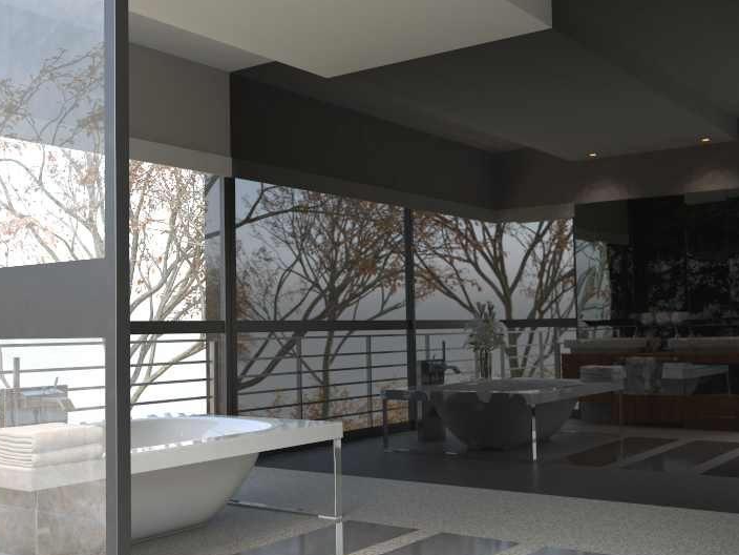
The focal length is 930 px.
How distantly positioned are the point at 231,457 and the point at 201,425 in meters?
0.81

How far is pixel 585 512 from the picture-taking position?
5.04 m

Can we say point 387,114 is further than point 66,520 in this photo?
Yes

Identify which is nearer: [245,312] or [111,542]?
[111,542]

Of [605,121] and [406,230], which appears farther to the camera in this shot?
[406,230]

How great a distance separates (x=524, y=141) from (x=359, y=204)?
126 cm

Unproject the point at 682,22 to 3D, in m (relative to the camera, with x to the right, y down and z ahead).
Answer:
(1.72, -1.40, 5.22)

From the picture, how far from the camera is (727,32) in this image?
5084mm

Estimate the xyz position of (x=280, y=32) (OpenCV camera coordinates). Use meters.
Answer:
(-0.53, -1.47, 5.57)

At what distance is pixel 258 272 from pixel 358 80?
5.23 feet

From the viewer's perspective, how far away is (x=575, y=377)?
18.0 ft

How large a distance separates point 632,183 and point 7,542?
13.9 ft

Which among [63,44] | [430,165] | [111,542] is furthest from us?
[430,165]

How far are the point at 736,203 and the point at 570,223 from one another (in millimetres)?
922

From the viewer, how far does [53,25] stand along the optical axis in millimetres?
3435

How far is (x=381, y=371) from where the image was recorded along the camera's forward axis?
20.6ft

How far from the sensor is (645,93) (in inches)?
210

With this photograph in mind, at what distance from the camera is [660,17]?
5.29 meters

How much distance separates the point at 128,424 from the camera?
3.49 feet

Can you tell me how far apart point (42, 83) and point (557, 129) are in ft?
10.8

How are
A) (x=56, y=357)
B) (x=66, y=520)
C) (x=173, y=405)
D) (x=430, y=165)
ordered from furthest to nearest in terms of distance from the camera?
(x=173, y=405) → (x=430, y=165) → (x=56, y=357) → (x=66, y=520)

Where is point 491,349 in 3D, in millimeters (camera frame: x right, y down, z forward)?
(754, 445, 5805)

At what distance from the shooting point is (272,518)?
4.94 m
